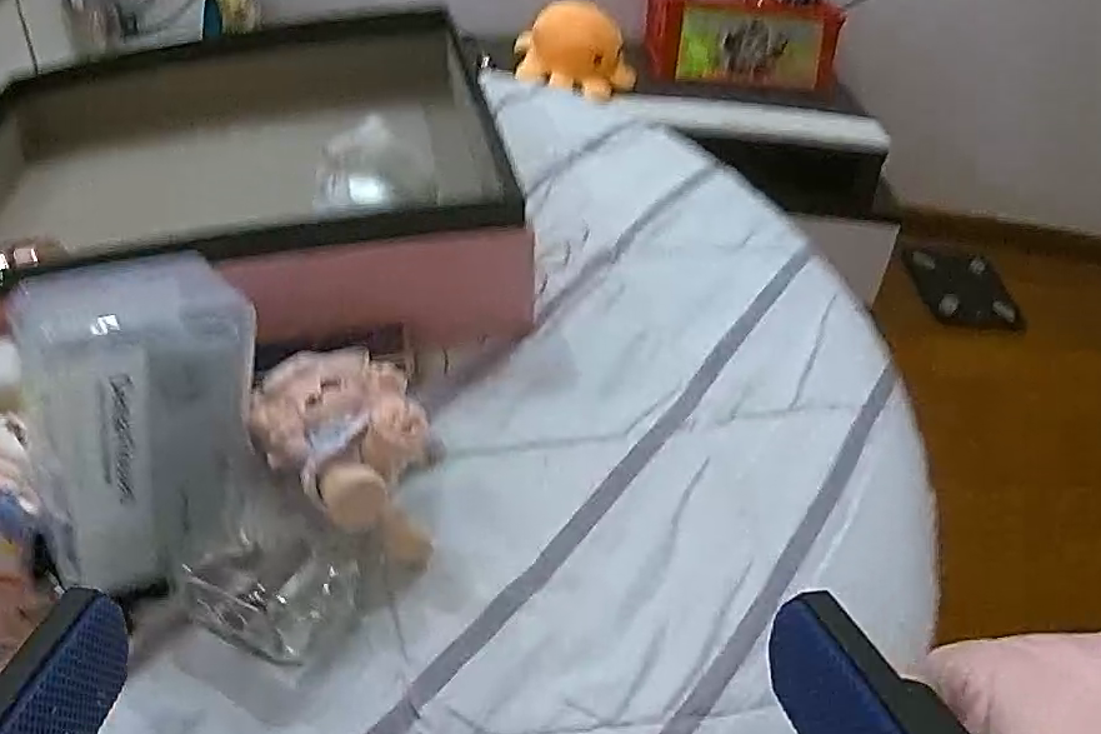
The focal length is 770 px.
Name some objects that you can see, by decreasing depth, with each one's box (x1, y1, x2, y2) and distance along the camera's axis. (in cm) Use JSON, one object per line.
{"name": "black bathroom scale", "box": [901, 243, 1026, 331], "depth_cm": 139.1}
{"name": "orange octopus plush", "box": [515, 0, 636, 100], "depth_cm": 109.9}
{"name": "pink plush doll", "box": [247, 349, 431, 564], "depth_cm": 21.7}
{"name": "clear plastic container", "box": [9, 255, 255, 591], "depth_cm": 17.4}

